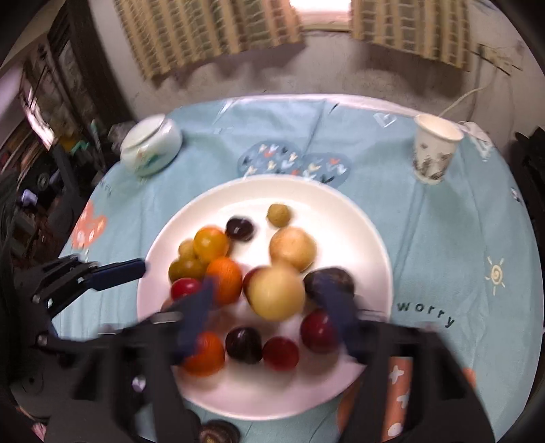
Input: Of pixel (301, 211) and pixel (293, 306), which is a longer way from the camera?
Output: pixel (301, 211)
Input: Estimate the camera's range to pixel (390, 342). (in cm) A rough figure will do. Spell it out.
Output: six centimetres
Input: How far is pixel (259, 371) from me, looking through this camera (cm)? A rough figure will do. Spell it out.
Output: fifteen centimetres
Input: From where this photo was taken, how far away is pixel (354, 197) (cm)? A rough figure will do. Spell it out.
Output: twenty-four centimetres
